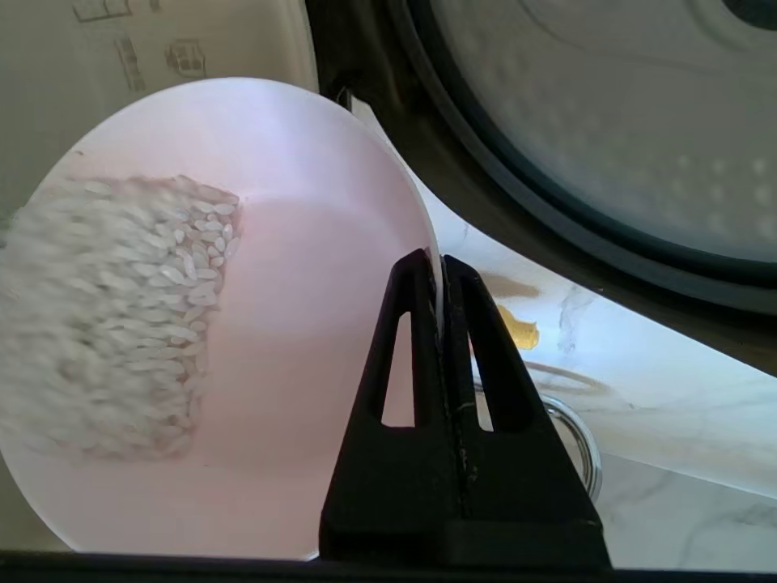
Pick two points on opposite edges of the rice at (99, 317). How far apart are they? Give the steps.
Physical size ≈ 8.5 cm
Edge pixels: (70, 450), (131, 179)
Size in the image = √((131 − 70)² + (450 − 179)²) = 278 px
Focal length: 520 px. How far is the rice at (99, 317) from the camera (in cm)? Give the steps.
Depth = focal length × physical size ÷ size in the image = 520 × 8.5 ÷ 278 = 15.9 cm
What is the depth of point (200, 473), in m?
0.169
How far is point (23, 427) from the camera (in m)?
0.151
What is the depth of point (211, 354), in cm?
17.8
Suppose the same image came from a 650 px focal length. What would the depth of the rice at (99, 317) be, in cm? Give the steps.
Depth = focal length × physical size ÷ size in the image = 650 × 8.5 ÷ 278 = 19.9 cm
